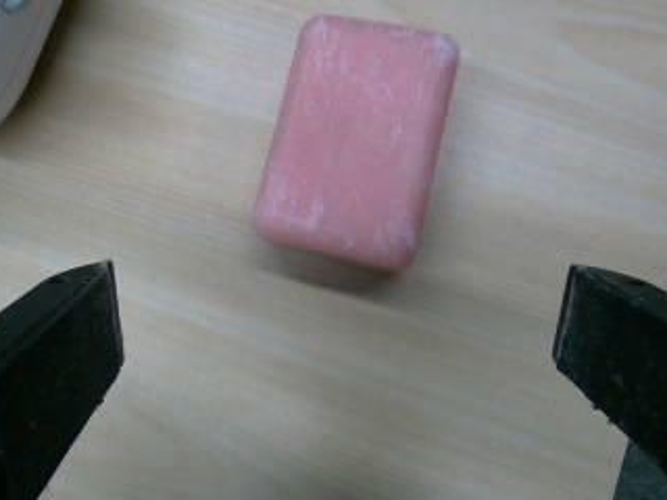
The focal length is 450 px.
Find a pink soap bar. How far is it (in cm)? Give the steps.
Position in the image: (361, 123)
Endpoints: (281, 119), (437, 157)
Apparent span = sqrt((437 - 281)^2 + (157 - 119)^2) = 161 px
Real span: about 4.9 cm
Depth = focal length * real span / apparent span = 450 * 4.9 / 161 = 13.7 cm
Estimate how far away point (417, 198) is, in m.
0.13
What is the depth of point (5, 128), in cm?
18.9
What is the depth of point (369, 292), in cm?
16.2
